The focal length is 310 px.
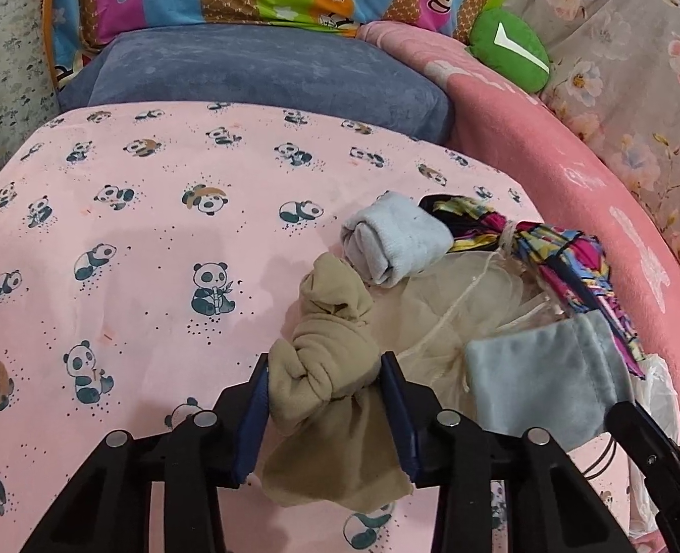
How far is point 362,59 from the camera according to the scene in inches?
22.98

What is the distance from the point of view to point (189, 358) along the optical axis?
14.2 centimetres

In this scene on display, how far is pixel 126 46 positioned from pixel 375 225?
63.7 centimetres

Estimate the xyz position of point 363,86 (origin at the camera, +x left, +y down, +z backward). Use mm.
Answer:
(-47, -349, -493)

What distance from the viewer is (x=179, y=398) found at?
0.13m

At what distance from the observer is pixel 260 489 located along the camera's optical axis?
0.385ft

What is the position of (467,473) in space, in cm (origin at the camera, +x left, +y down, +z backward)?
(-3.0, 4.5, -5.7)

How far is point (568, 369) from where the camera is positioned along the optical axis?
0.410ft

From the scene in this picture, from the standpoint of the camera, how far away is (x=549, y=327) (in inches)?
5.47

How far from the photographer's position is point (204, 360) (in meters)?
0.14

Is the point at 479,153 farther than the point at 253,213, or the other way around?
the point at 479,153

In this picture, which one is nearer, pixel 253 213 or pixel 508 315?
pixel 508 315

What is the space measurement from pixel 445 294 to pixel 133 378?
0.566ft

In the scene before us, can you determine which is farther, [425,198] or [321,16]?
[321,16]

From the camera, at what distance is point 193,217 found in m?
0.19

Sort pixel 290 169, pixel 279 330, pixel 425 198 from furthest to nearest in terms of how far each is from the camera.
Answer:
pixel 290 169, pixel 425 198, pixel 279 330

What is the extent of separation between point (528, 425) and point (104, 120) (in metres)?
0.45

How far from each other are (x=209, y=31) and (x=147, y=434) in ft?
2.42

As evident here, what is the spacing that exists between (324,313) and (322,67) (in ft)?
1.73

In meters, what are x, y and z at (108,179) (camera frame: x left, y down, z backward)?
(0.187, -0.080, -0.192)

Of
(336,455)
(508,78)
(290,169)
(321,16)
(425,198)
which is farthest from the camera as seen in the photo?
(508,78)

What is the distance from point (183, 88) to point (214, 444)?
17.49 inches

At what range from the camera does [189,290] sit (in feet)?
0.54
